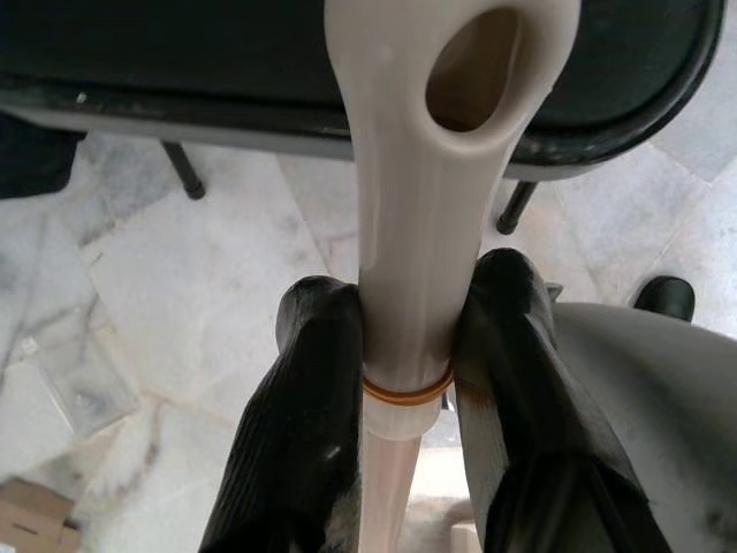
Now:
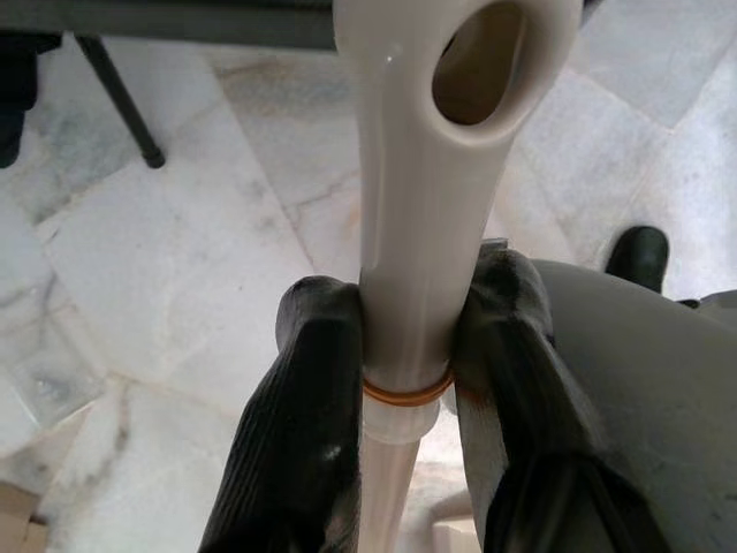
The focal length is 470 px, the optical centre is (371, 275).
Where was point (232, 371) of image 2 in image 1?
hidden
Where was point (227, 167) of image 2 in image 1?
[264, 201]
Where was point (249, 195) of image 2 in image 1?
[283, 229]
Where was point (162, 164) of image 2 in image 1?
[202, 195]
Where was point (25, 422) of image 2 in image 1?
[64, 431]
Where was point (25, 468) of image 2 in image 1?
[62, 474]
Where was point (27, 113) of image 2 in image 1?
[79, 143]
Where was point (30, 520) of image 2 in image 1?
[64, 524]
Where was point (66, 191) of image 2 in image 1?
[111, 217]
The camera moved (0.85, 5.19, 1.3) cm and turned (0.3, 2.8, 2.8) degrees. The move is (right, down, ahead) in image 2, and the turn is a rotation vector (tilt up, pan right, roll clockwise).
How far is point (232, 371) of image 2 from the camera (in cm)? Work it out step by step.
Same point in image 1: hidden, so can't triangulate
Estimated depth: about 63.9 cm
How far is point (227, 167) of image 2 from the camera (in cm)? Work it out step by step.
Same point in image 1: (264, 201)
Lens distortion: small
Without the rotation = (264, 201) rotated by (-0.3, -2.8, -2.8) degrees = (236, 209)
Parallax in y = 209 - 167 = 42 px
Pixels from centre = 209 - 275 = -66 px
Depth = (focal length * move down - pixels from centre * move ahead) / parallax = (470 * 5.19 - (-66) * 1.3) / 42 = (2439.3 - (-85.8)) / 42 = 2525.1 / 42 = 60.1 cm
